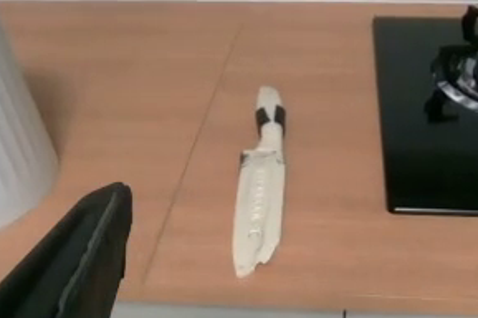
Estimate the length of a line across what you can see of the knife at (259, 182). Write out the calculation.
Physical span ≈ 4.0 cm
Opposite edges: (239, 181), (283, 184)
Span in the image = √((283 − 239)² + (184 − 181)²) = 44 px
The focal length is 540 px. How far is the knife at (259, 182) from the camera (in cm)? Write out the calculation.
Distance from the camera = focal length × physical span ÷ span in the image = 540 × 4.0 ÷ 44 = 49.1 cm
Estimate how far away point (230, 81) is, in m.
0.629
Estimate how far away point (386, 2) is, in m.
0.834
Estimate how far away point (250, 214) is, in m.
0.454
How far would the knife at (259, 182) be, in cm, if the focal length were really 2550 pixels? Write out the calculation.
Distance from the camera = focal length × physical span ÷ span in the image = 2550 × 4.0 ÷ 44 = 231.8 cm
